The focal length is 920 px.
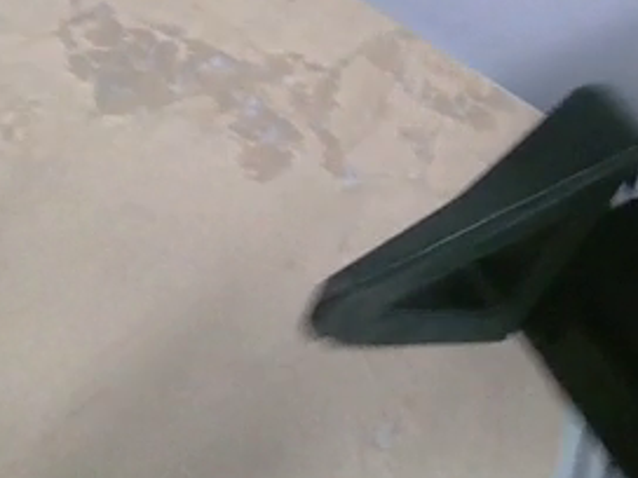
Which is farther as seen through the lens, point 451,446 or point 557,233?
point 451,446

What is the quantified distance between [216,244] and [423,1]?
34.1 centimetres

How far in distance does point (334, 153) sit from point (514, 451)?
0.195 m

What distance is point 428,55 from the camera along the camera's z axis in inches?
25.34

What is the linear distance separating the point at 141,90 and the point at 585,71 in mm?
361

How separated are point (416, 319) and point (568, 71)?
21.74 inches

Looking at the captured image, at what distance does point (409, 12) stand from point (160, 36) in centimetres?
24.8

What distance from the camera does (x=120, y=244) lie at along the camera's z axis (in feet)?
1.368

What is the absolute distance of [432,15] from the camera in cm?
70.5

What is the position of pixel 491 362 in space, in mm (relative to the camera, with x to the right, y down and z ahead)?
(88, 64, 474)

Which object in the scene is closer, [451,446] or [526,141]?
[526,141]

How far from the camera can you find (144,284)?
409mm

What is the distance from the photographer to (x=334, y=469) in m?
0.390

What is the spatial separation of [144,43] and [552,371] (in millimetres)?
363

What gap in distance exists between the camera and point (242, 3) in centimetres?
58.6

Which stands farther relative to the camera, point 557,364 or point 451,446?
point 451,446

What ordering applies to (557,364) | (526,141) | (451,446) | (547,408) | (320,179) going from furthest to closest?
1. (320,179)
2. (547,408)
3. (451,446)
4. (557,364)
5. (526,141)

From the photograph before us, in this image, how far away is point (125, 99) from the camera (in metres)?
0.482

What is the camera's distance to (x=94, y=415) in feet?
1.168

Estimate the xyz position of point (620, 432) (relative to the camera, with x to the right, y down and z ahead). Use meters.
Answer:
(0.068, 0.044, 0.209)

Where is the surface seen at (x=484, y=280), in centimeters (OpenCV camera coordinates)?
(3.8, 1.0, 21.2)

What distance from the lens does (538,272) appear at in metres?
0.210

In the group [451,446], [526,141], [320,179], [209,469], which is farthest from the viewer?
[320,179]
